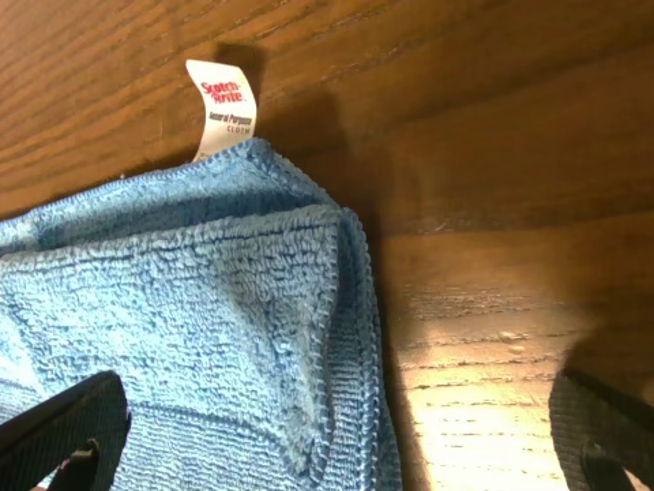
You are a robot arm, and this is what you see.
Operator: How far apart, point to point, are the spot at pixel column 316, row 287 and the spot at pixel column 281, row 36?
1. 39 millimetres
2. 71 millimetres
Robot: 2.
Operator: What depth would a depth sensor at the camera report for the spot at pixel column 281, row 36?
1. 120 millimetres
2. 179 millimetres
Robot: 1.
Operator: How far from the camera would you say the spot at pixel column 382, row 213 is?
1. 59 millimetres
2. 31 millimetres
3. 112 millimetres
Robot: 3.
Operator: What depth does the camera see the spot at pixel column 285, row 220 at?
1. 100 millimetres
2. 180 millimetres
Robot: 1.
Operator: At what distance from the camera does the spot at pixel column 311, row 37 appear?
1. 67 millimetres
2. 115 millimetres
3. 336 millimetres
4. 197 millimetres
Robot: 2.
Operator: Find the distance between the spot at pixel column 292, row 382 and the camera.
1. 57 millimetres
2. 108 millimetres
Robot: 2.
